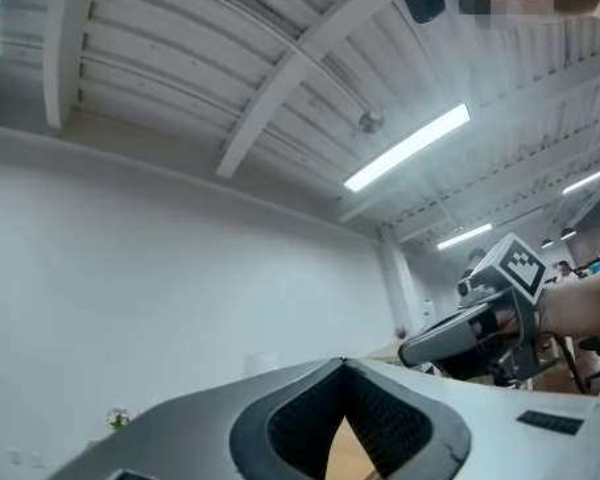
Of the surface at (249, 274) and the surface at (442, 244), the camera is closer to the surface at (249, 274).
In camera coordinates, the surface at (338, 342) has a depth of 192 cm.
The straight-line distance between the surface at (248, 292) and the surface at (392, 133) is 194 cm.
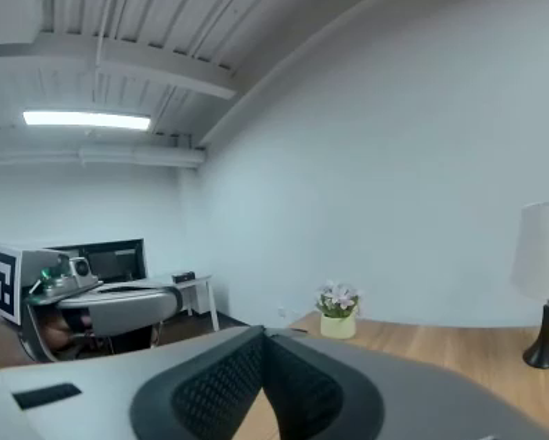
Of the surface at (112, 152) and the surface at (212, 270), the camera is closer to the surface at (112, 152).
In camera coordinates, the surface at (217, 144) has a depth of 235 cm.
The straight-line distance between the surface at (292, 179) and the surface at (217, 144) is 125 cm.
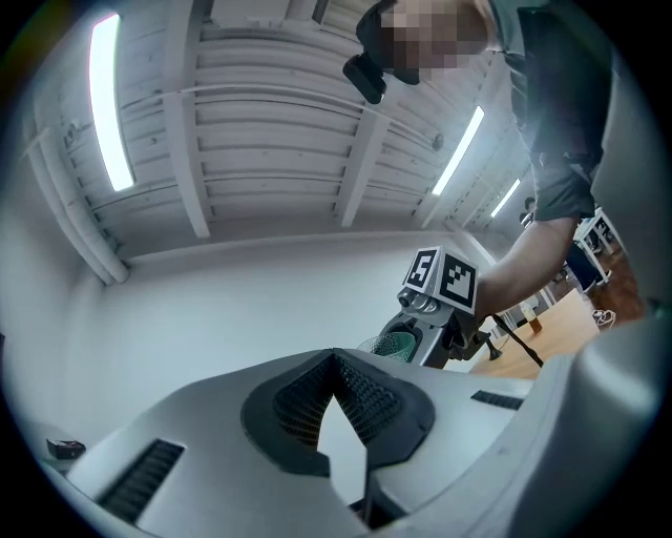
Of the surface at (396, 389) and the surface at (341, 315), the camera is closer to the surface at (396, 389).
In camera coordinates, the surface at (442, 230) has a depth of 275 cm.
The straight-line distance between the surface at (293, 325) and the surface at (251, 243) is 88 cm.
